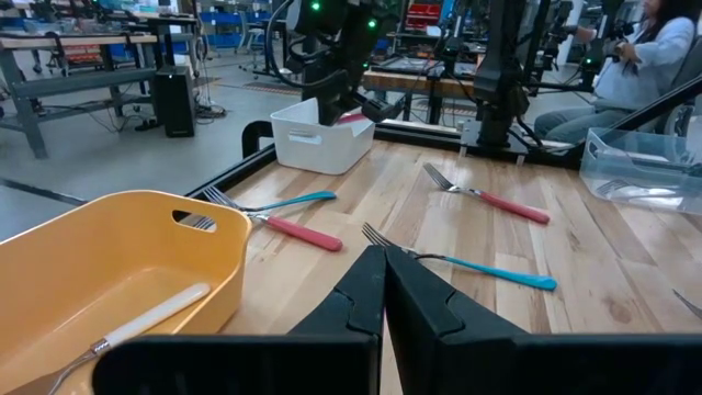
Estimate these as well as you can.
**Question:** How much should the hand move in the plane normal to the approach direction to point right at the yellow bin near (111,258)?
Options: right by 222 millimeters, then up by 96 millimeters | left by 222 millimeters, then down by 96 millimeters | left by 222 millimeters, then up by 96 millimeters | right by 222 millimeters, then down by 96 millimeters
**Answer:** left by 222 millimeters, then down by 96 millimeters

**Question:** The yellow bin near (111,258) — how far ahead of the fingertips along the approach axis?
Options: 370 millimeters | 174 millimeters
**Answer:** 174 millimeters

